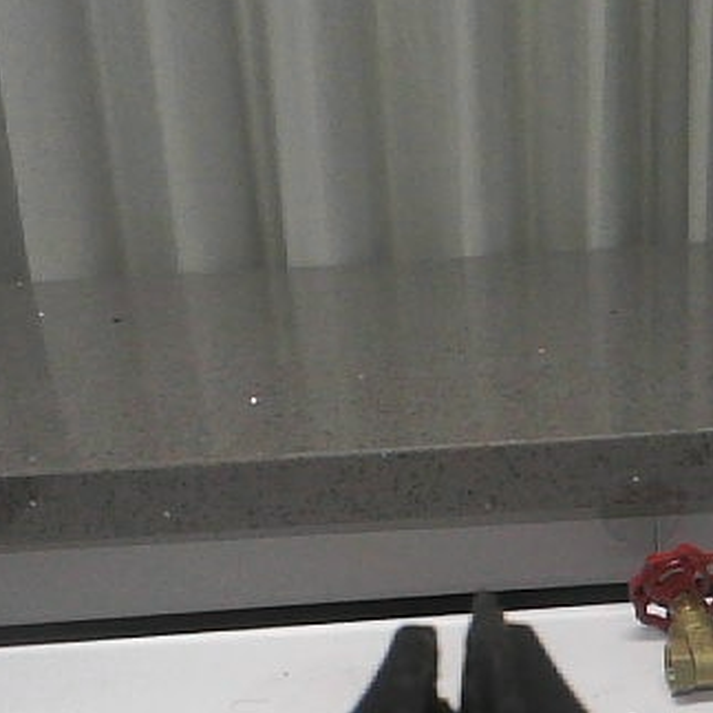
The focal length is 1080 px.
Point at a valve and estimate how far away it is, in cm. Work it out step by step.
Position in the image: (680, 586)
Edge pixels: (673, 548), (701, 689)
Apparent span = sqrt((701 - 673)^2 + (689 - 548)^2) = 144 px
Actual span ≈ 7.1 cm
Distance from the camera = focal length * actual span / apparent span = 1080 * 7.1 / 144 = 53.2 cm
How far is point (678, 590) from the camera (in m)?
0.535
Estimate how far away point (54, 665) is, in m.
0.561
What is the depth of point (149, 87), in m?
1.122
